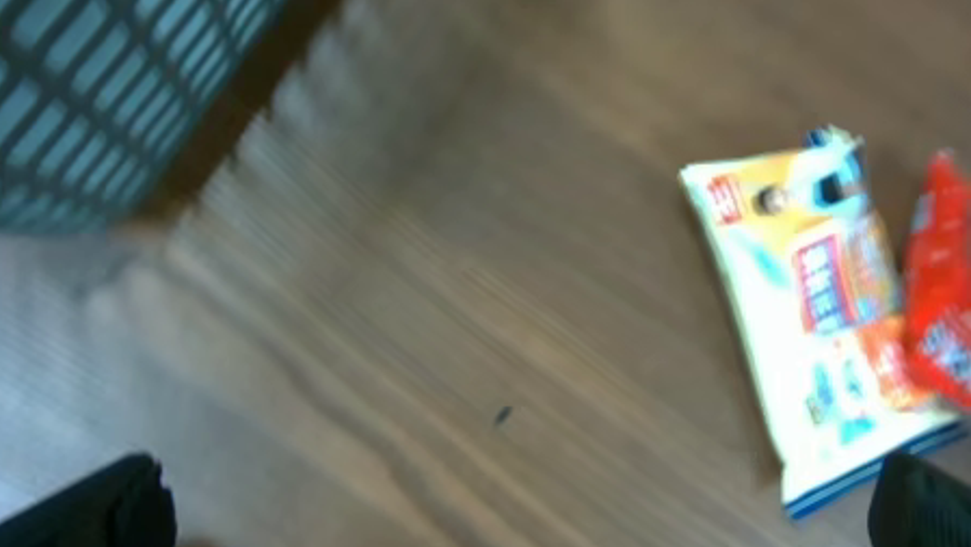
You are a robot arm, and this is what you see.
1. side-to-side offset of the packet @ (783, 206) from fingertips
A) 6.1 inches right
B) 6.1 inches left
A
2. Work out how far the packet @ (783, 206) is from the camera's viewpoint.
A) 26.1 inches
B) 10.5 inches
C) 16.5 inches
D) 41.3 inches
C
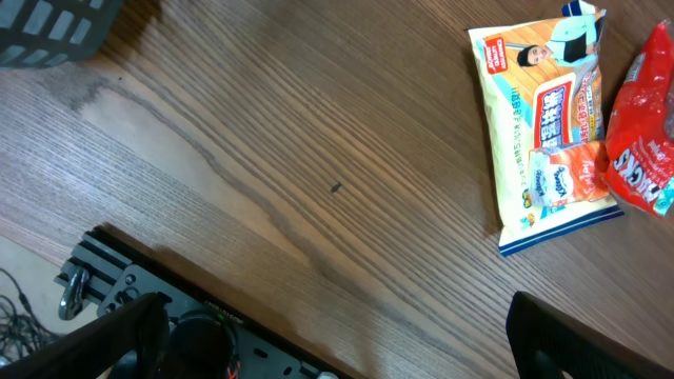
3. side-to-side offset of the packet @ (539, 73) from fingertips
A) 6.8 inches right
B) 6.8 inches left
A
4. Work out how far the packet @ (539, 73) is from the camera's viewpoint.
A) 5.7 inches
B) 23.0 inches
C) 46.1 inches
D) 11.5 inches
D
